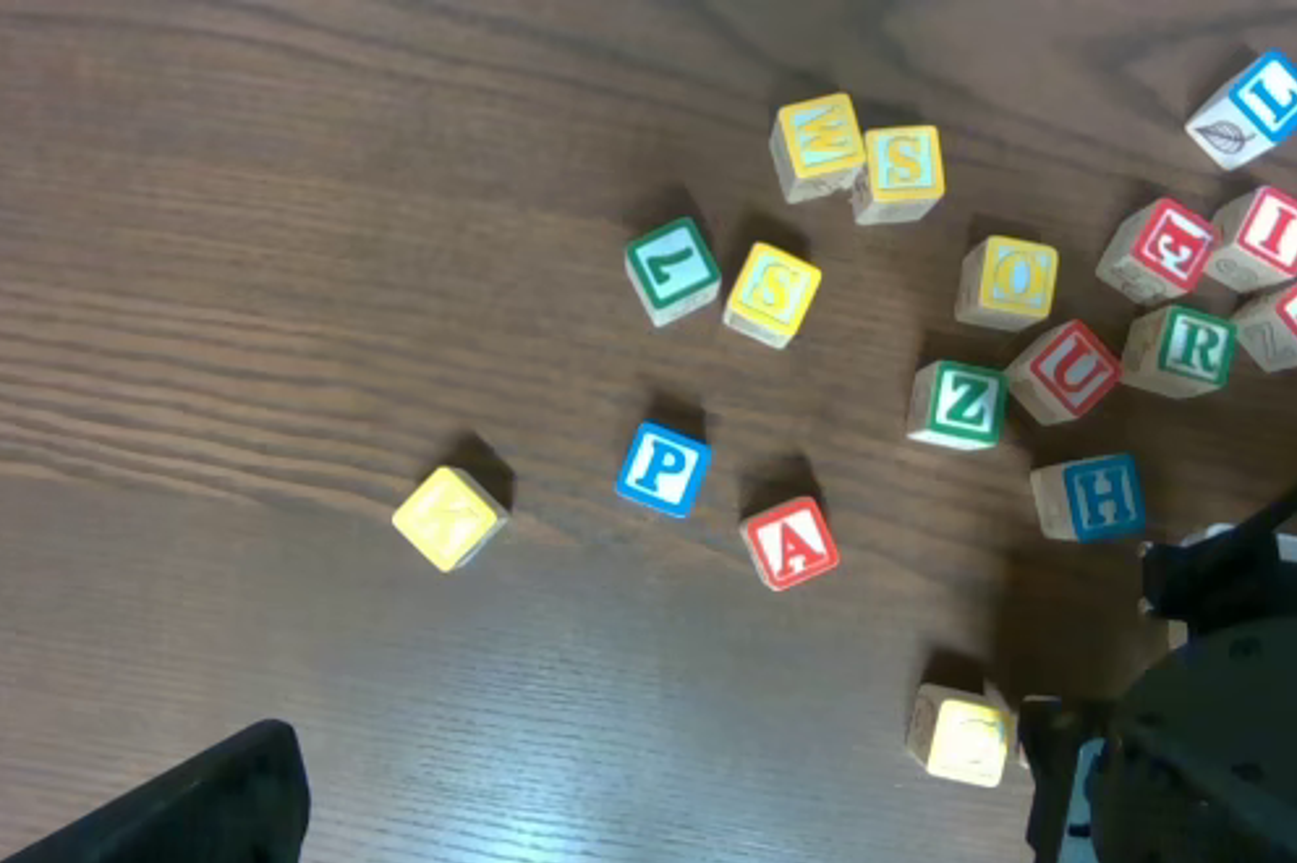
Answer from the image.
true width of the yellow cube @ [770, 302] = 2.9 centimeters.
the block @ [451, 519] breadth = 3.3 centimeters.
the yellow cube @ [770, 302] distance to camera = 33.9 centimeters.
